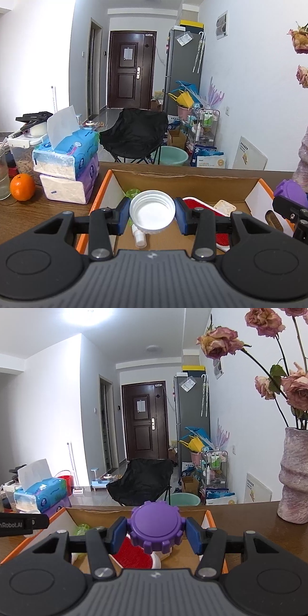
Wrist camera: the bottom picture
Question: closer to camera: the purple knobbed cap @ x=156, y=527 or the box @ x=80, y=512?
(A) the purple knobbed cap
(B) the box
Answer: A

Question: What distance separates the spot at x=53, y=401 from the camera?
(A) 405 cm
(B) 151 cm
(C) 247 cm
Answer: C

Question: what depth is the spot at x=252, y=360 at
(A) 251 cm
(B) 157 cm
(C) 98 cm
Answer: C

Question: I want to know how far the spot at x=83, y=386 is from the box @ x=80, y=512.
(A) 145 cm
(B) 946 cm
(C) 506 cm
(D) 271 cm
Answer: D

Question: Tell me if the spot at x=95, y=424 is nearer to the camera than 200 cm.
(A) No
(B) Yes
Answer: A

